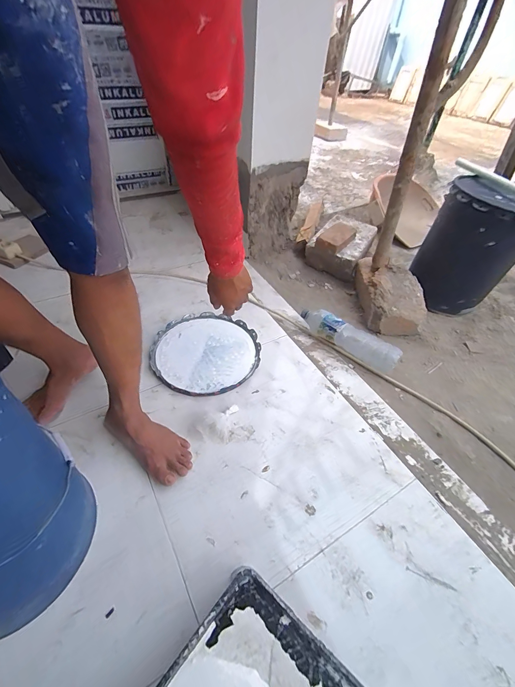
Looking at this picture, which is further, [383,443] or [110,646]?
[383,443]

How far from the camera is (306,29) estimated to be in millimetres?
875

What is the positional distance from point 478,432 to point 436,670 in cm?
48.4

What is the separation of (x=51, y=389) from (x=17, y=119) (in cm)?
51.4

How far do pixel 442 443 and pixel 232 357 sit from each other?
573mm

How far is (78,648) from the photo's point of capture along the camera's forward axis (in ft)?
1.503

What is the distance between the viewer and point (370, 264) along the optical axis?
1072mm

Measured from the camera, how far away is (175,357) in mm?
844

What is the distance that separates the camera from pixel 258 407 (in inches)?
30.03

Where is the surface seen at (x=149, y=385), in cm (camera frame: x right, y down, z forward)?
(-28.0, 10.9, 78.3)

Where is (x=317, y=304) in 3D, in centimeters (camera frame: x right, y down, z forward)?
(21.7, -13.9, 108.9)

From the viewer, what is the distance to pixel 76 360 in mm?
695

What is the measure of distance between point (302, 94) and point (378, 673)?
139.5cm

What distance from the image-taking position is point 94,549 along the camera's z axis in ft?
1.756

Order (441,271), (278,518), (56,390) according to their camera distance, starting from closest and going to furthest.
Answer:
(278,518) → (56,390) → (441,271)

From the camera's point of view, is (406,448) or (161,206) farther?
(161,206)

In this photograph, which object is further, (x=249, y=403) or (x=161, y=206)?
(x=161, y=206)

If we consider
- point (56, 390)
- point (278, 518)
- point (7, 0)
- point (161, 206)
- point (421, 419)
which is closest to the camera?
point (7, 0)

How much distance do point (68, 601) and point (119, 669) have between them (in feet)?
0.422

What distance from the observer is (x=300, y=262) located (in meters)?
1.249

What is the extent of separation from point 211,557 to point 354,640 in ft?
0.851

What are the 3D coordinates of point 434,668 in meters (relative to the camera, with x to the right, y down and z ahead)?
(0.269, 0.492, 0.459)

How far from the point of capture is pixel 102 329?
54.4 centimetres
